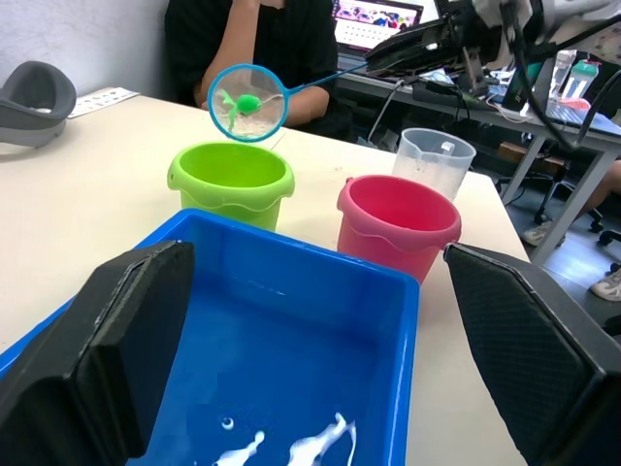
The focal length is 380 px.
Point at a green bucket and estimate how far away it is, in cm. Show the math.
Pixel: (245, 196)
Edges: (172, 164), (290, 195)
Span in pixels = sqrt((290 - 172)^2 + (195 - 164)^2) = 122 px
True span: about 10.9 cm
Depth = focal length * true span / span in pixels = 380 * 10.9 / 122 = 34.0 cm
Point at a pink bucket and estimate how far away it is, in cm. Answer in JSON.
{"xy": [400, 213], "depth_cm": 38.9}
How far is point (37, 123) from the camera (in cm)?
50.3
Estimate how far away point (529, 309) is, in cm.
6.5
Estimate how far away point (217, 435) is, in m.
0.217
